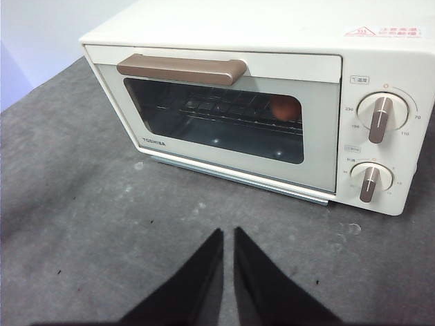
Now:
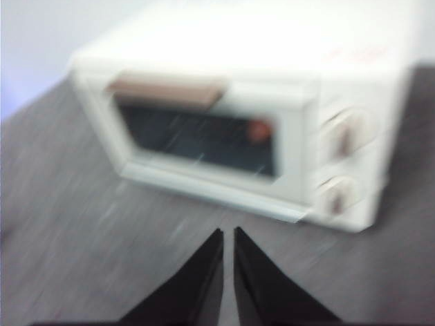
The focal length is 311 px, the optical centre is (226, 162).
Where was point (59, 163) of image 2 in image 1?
[75, 143]
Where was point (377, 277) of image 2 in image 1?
[407, 270]
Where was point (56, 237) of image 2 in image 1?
[73, 217]
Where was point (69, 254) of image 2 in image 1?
[86, 235]
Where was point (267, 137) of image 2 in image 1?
[293, 118]
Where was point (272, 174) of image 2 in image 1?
[296, 158]
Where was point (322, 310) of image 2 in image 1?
on the gripper
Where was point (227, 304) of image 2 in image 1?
hidden
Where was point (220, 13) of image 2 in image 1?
out of view
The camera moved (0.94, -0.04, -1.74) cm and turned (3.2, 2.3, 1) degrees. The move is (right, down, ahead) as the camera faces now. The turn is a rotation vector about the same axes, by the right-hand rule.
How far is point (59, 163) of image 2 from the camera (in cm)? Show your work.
In image 1: (75, 143)
Lens distortion: small
With the camera's turn undone = (75, 143) rotated by (-3.2, -2.3, -1) degrees = (59, 163)
Shift in x = 59 - 59 = 0 px, too small to triangulate
Estimated depth ~ 58.3 cm
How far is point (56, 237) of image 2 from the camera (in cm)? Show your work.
In image 1: (73, 217)
Lens distortion: small
With the camera's turn undone = (73, 217) rotated by (-3.2, -2.3, -1) degrees = (56, 239)
Shift in y = 239 - 237 = 2 px, too small to triangulate
Estimated depth ~ 44.6 cm
